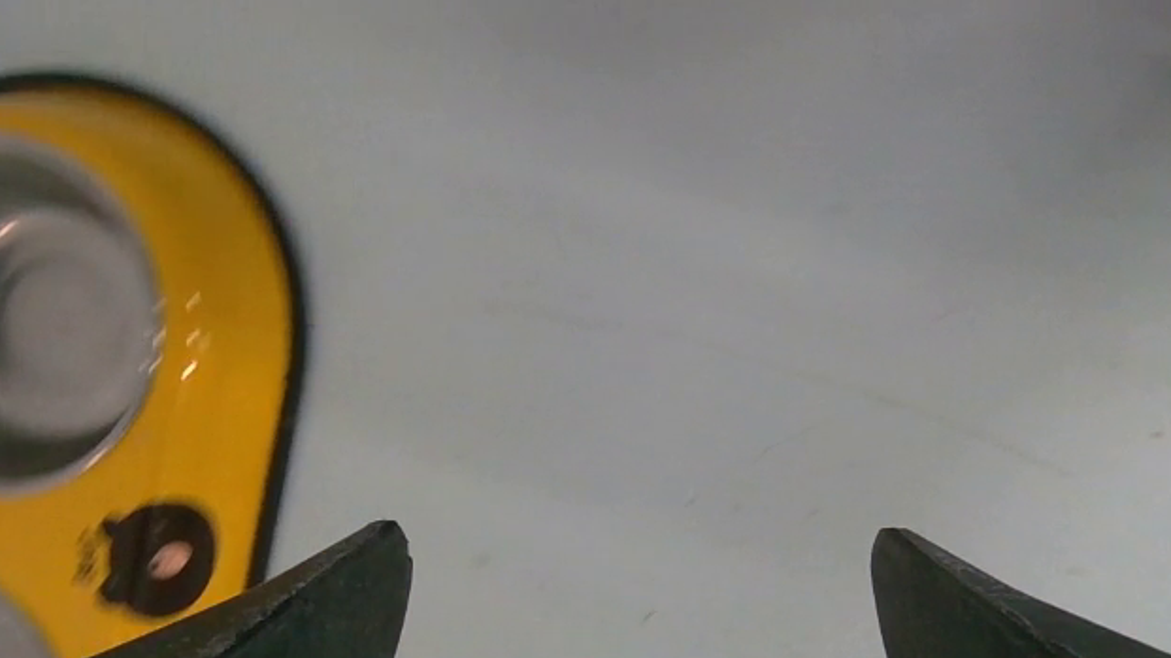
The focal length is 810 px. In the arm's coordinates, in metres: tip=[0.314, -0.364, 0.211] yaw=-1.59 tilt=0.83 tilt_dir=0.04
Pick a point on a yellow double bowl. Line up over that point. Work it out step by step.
Yellow double bowl: at (114, 543)
Spot straight below the gripper: (664, 463)
Offset right in the image: about -0.215 m
Offset up in the image: about -0.030 m
Image right, in the arm's axes = (cos(yaw), sin(yaw)) = (cos(-1.59), sin(-1.59)) = (-0.019, -1.000)
Image up, in the arm's axes = (-sin(yaw), cos(yaw)) = (1.000, -0.019)
Move = offset right * image right + offset up * image up = -0.215 * (-0.019, -1.000) + (-0.030) * (1.000, -0.019) = (-0.026, 0.216) m
Goal = tip + move = (0.314, -0.364) + (-0.026, 0.216) = (0.288, -0.148) m
Distance to move = sqrt((-0.026)^2 + 0.216^2) = 0.218 m
Lined up already (within 0.02 m)? 0.218 >= 0.02, so no
